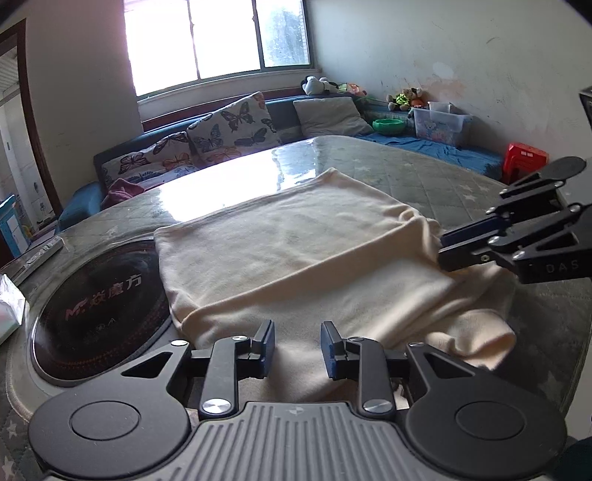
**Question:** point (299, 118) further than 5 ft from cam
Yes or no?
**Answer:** yes

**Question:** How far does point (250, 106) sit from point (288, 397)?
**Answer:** ~6.6 ft

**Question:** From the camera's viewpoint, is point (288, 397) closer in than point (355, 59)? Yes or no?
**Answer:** yes

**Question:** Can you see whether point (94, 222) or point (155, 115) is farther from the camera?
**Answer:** point (155, 115)

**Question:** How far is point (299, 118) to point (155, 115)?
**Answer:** ~4.3 ft

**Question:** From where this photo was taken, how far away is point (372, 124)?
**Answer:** ~6.8 ft

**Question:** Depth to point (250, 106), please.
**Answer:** ~5.9 ft

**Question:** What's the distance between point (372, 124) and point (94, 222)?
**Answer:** ~7.0 ft

